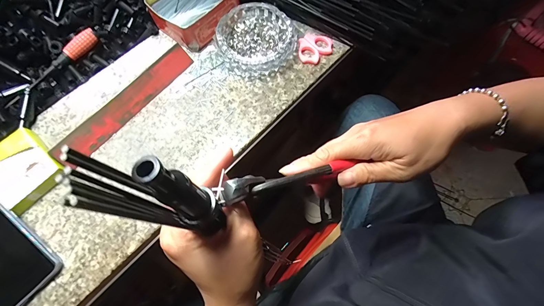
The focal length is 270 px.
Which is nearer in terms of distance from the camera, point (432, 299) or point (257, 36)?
point (432, 299)

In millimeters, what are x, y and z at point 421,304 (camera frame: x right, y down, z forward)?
(124, 125, 225)

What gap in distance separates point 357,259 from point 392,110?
0.27 metres

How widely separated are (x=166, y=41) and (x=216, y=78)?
0.401 ft

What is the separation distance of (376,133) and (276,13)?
0.30 metres

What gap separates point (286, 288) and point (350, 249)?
0.16 meters

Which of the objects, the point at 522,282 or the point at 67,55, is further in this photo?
the point at 67,55

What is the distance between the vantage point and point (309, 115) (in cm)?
104.5

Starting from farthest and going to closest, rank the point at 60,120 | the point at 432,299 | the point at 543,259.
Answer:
the point at 60,120, the point at 432,299, the point at 543,259

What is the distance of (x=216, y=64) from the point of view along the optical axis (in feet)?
1.42

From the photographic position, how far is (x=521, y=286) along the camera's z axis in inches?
7.20

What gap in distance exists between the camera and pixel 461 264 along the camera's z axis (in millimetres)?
235

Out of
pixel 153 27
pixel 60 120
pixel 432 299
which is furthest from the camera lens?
pixel 153 27

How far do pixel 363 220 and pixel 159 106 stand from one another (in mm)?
385

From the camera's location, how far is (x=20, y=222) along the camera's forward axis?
1.072 ft

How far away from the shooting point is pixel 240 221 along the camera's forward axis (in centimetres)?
19.8

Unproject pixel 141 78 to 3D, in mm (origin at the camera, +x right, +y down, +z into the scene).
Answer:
(-191, -108, 398)

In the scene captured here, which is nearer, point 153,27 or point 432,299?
point 432,299

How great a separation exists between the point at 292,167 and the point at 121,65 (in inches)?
13.94

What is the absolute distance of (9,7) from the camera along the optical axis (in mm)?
403

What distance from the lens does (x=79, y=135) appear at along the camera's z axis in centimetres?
36.9

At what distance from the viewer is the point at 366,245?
0.39 meters

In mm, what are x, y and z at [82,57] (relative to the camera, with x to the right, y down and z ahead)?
(-301, -152, 432)
